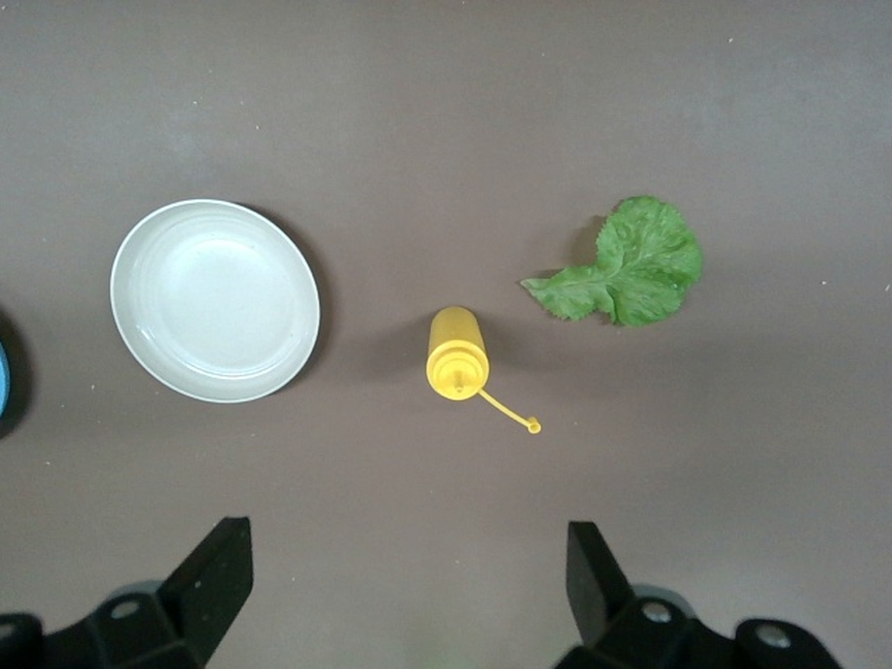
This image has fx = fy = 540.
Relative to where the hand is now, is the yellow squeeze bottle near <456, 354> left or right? right
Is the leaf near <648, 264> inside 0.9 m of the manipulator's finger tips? Yes.
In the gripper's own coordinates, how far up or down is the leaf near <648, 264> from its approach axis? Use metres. up: 0.088
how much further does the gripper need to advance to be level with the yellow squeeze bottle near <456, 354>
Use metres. 0.240
